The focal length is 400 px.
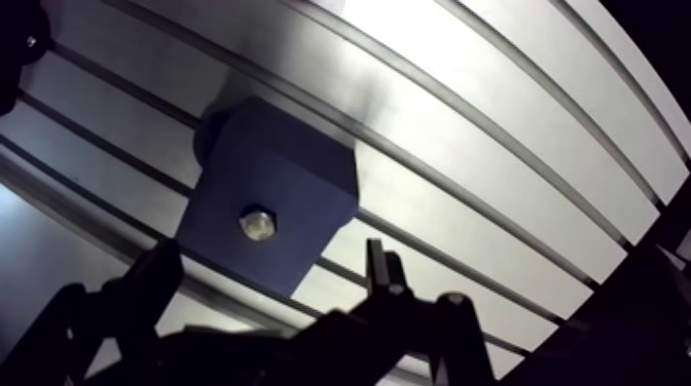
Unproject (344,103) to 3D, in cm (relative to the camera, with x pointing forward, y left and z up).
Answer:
(23.7, -0.2, 6.2)

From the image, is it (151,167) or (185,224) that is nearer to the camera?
(185,224)

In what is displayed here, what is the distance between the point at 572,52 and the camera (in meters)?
0.217

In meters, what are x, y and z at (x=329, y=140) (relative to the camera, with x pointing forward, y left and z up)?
(0.240, 0.007, 0.039)

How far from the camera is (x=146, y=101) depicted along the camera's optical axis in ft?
0.783

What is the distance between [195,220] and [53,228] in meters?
0.183

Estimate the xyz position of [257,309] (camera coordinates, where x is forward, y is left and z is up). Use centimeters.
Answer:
(31.9, 7.0, -8.9)

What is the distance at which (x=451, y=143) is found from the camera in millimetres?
249

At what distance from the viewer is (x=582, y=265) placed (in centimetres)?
29.8

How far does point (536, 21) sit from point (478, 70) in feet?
0.175

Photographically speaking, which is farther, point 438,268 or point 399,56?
point 438,268

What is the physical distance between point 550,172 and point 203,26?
26.2 cm

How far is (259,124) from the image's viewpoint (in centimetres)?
19.9

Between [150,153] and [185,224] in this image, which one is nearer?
[185,224]

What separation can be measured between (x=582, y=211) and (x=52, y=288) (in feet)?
1.573

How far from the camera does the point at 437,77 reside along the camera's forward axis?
23.0 centimetres

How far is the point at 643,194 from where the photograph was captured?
0.266 m

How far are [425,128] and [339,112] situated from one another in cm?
5.5

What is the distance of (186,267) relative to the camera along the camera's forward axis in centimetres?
30.0

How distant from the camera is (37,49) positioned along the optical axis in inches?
8.05

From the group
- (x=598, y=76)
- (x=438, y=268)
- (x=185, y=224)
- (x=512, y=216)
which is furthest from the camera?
(x=438, y=268)

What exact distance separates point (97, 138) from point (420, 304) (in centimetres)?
25.9

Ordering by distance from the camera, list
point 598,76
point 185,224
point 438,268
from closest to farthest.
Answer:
point 185,224, point 598,76, point 438,268
